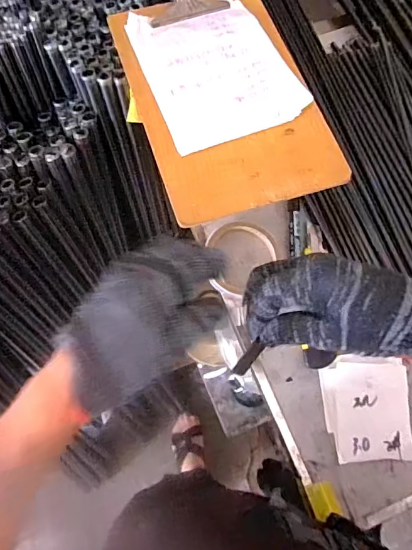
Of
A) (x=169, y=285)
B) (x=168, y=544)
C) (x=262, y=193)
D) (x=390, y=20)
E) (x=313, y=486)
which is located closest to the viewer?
(x=169, y=285)

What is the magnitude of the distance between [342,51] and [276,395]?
48.6 centimetres

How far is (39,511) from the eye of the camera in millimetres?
1240

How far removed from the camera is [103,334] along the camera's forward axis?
0.941ft

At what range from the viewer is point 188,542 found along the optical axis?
391mm

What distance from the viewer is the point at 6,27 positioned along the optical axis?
55.2cm

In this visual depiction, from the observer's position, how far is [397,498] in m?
0.495

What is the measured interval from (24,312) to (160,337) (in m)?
0.476

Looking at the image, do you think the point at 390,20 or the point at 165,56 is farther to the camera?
the point at 390,20

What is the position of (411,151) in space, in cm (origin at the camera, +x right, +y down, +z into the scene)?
(26.1, -16.4, 56.3)

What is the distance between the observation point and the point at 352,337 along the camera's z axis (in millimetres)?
317

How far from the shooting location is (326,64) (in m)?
0.594

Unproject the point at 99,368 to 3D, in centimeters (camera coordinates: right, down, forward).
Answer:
(-7.1, 5.9, 28.4)

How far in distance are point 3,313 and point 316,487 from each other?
496 mm

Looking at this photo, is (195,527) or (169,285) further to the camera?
(195,527)

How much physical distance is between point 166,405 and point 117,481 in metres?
0.233

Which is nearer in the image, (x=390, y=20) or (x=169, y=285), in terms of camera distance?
(x=169, y=285)

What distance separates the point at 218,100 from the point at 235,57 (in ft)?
0.201

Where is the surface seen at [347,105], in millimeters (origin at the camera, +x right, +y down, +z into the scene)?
(192, -236, 582)

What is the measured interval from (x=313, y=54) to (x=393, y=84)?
116 millimetres

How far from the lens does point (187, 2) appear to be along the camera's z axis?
478mm

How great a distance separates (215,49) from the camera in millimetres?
471

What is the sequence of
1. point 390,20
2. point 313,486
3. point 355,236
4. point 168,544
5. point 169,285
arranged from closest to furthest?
point 169,285
point 168,544
point 313,486
point 355,236
point 390,20
